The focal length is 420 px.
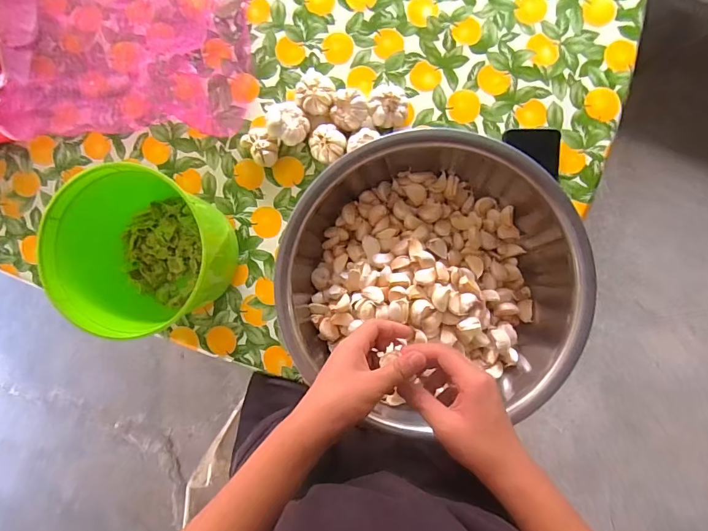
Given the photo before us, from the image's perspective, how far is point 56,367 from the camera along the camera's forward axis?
1450 millimetres

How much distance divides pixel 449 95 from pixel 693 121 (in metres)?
1.50

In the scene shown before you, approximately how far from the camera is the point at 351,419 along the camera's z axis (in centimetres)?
39.5

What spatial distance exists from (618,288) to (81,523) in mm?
1882

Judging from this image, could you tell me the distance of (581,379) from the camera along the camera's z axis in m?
1.30

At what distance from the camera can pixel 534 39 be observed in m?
0.61

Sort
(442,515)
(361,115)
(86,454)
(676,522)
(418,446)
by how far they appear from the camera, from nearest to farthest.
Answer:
1. (442,515)
2. (418,446)
3. (361,115)
4. (676,522)
5. (86,454)

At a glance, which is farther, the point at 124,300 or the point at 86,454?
the point at 86,454

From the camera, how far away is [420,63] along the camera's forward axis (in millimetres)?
630

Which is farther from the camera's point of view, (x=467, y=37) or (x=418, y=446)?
(x=467, y=37)

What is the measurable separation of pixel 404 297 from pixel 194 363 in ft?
3.52

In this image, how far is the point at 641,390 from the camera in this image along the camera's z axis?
1271 mm

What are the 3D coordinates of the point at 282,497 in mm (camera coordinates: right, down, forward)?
(-60, 194, 354)

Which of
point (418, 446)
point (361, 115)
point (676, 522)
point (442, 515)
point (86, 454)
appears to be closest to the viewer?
point (442, 515)

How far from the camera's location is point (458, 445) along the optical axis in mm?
396

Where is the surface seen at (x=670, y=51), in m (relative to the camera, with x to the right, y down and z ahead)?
(1.144, -0.772, 1.531)

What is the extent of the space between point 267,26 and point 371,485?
646mm

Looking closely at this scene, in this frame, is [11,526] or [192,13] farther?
[11,526]

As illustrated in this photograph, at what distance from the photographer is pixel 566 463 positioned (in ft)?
4.27

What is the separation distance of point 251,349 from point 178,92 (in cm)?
42.1

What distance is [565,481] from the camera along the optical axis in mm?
1307

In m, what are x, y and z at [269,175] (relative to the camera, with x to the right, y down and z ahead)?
(-0.131, -0.140, 0.658)

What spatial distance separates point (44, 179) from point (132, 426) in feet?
3.31
